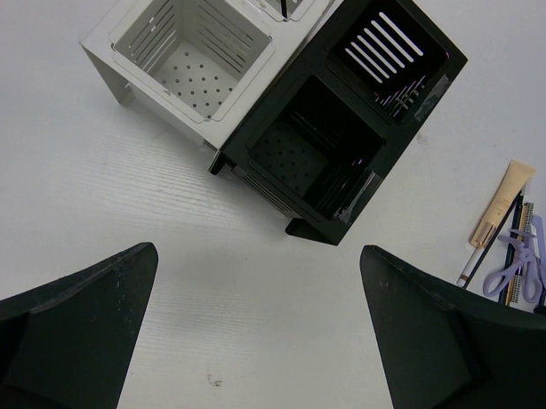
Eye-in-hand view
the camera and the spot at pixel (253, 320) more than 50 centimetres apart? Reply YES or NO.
NO
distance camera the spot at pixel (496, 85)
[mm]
about 442 millimetres
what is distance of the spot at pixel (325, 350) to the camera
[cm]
about 38 centimetres
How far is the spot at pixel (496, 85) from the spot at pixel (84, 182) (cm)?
about 50 centimetres
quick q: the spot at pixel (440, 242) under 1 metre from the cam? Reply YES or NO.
YES
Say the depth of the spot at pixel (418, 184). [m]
about 0.41 metres
